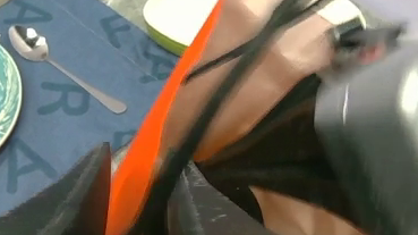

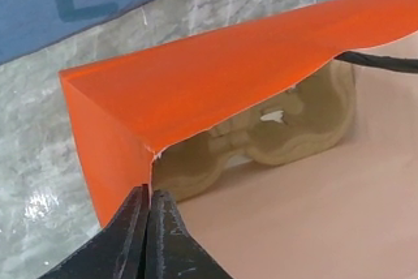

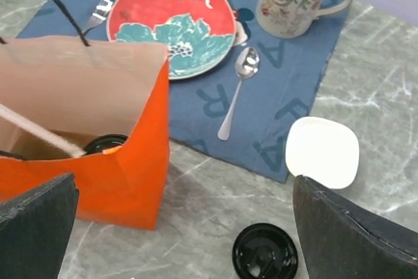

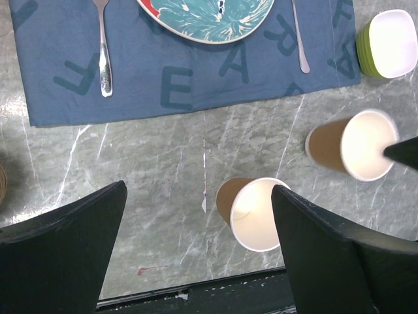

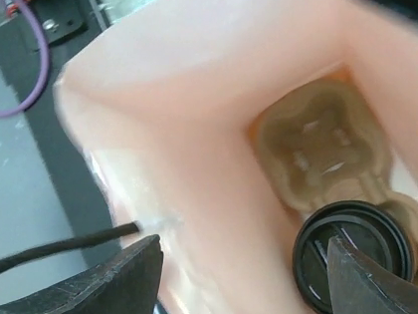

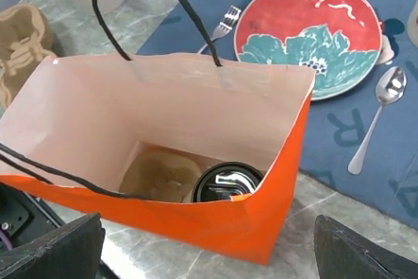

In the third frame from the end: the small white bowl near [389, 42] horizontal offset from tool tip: Right 29.3 cm
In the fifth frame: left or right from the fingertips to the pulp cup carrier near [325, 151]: Right
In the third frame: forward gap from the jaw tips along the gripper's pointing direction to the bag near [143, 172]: 13.5 cm
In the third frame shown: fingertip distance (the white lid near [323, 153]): 43.3 cm
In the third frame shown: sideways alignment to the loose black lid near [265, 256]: Right 9.9 cm
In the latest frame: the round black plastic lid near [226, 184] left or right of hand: Right
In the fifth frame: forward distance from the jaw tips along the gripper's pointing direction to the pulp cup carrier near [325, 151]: 18.0 cm
